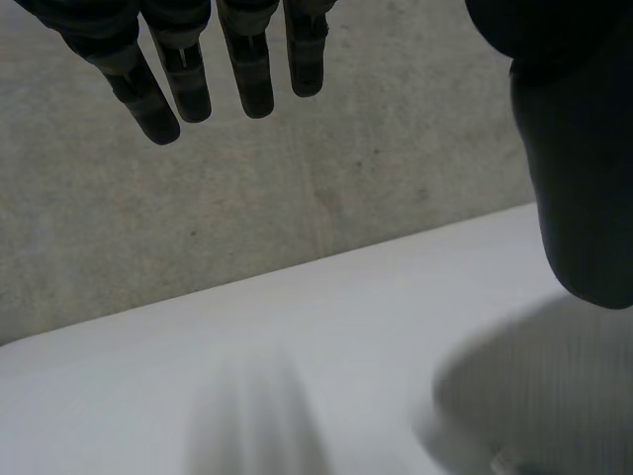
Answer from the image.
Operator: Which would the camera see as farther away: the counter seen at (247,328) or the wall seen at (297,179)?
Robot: The wall.
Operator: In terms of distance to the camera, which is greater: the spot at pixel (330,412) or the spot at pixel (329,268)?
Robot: The spot at pixel (329,268).
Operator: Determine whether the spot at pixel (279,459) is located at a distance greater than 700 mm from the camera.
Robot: Nope.
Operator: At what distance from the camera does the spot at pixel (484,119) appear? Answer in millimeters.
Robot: 732 mm.
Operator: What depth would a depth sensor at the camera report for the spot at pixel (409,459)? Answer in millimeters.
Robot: 245 mm.
